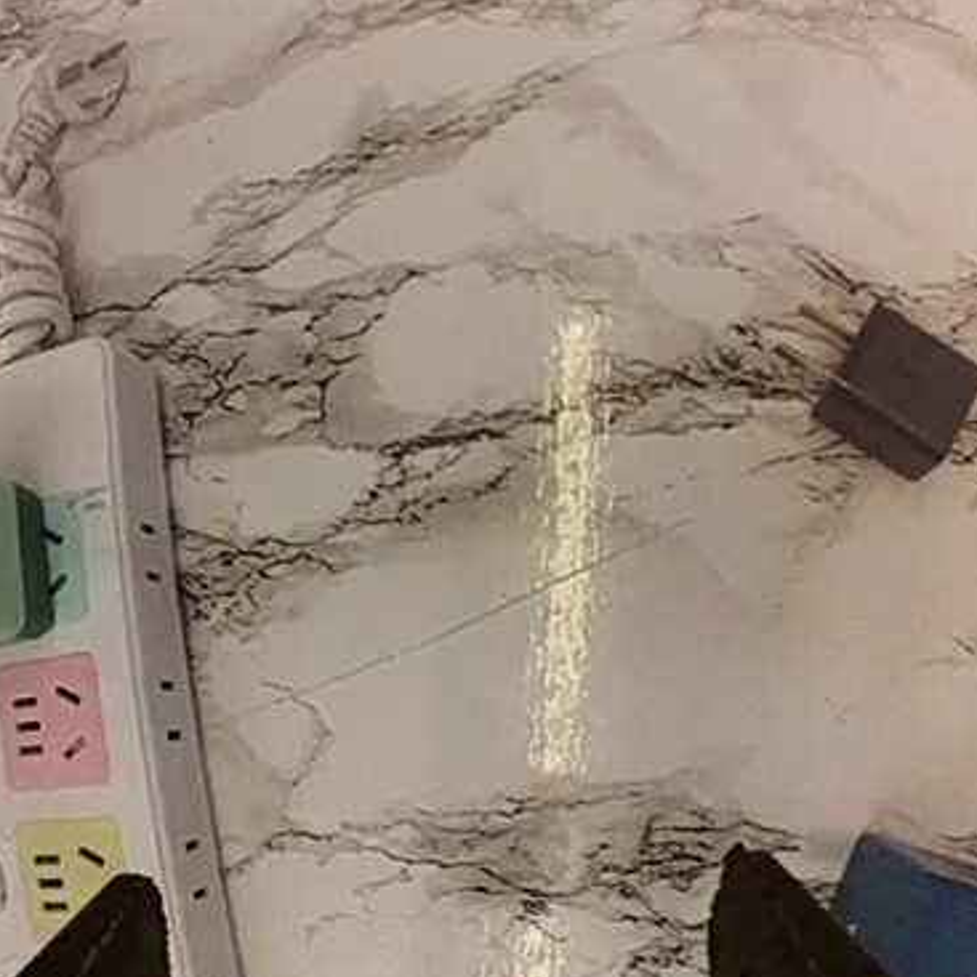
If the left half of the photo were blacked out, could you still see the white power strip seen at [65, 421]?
no
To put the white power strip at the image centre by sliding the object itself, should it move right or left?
right
